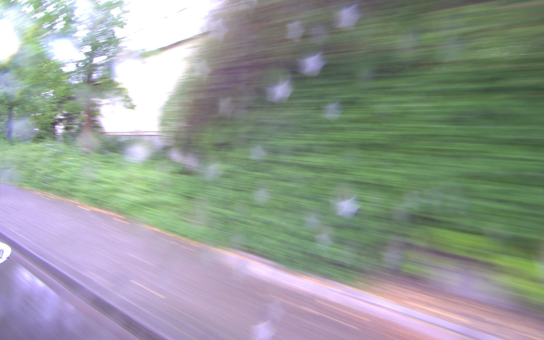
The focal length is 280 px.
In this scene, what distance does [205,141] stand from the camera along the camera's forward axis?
6018 mm

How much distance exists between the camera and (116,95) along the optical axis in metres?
9.99

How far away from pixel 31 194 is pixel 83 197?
210 cm

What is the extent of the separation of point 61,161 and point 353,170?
9064 mm

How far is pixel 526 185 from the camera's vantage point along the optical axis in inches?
105

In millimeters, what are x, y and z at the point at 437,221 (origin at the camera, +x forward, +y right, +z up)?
(3164, 1862, -482)

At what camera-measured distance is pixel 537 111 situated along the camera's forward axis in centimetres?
262

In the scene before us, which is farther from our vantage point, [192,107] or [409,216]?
[192,107]

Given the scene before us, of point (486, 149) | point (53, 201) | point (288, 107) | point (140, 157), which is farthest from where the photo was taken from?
point (140, 157)

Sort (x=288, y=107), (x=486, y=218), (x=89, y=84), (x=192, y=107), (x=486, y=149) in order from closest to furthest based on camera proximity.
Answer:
1. (x=486, y=149)
2. (x=486, y=218)
3. (x=288, y=107)
4. (x=192, y=107)
5. (x=89, y=84)

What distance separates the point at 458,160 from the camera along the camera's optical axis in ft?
9.52

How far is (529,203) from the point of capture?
268cm

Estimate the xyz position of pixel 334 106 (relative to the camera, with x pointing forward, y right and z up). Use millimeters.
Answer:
(3510, 769, 859)

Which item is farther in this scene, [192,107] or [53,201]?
[53,201]

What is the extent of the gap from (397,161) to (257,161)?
1955mm

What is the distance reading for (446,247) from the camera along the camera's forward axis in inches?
127

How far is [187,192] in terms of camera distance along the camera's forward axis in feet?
21.3

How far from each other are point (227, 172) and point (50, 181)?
21.5 feet

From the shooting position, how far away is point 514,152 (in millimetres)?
2718

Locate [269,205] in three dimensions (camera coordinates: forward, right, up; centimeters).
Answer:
(412, -6, -39)

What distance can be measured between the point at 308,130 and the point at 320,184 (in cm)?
69

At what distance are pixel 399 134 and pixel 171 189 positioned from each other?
5786mm

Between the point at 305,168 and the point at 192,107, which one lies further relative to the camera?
the point at 192,107
